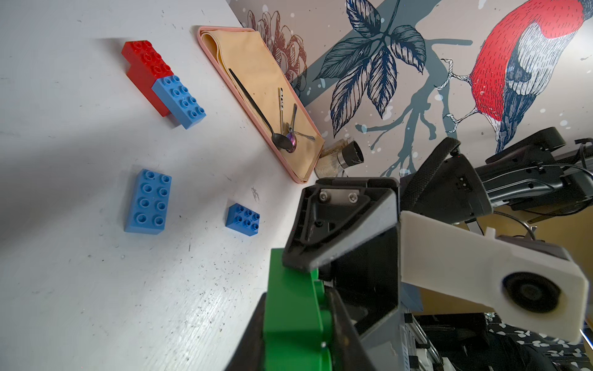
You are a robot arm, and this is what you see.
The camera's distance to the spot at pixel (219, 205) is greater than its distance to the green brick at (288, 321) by 0.251 m.
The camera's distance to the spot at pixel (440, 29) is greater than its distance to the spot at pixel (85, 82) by 0.278 m.
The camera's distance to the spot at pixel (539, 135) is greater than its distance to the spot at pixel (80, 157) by 0.072 m.
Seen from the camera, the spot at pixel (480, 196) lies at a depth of 0.184 m.
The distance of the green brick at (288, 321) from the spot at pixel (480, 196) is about 0.204 m.
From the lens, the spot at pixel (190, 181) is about 0.296 m away.
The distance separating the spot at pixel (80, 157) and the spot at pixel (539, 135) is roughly 0.560 m.
